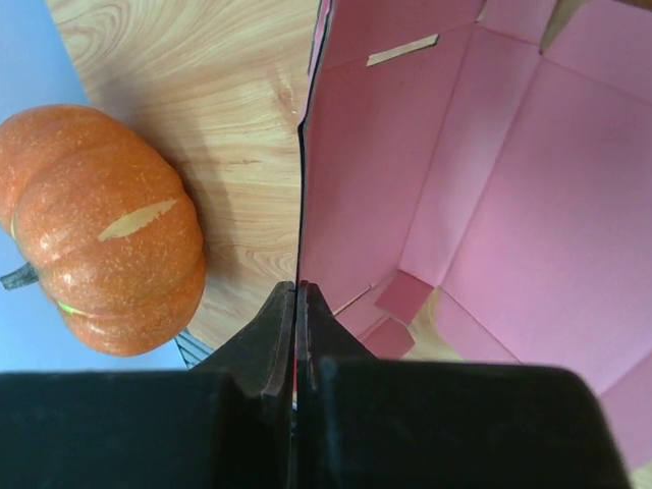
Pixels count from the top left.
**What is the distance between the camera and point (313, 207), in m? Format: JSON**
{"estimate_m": 0.137}

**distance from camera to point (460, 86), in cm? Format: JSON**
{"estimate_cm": 16.6}

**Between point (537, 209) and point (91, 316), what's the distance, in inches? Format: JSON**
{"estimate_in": 12.2}

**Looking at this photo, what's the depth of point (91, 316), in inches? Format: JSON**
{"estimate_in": 12.7}

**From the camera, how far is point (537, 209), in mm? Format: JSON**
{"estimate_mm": 166}

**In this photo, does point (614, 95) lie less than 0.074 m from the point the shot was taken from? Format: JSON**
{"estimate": false}

